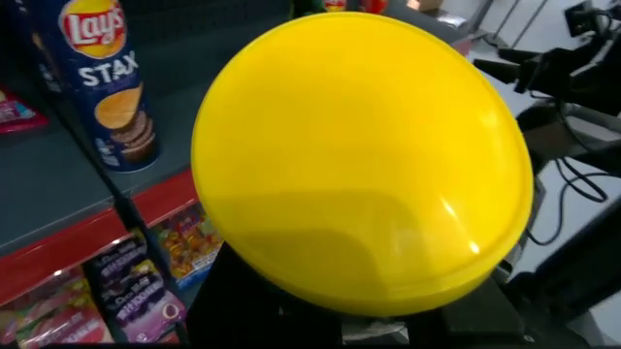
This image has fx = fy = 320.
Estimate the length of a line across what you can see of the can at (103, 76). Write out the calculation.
Real span ≈ 5.9 cm
Edges: (70, 90), (136, 63)
Span in pixels = √((136 - 70)² + (90 - 63)²) = 71 px
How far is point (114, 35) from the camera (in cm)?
26.1
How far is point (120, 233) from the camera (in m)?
0.321
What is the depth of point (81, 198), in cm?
31.0
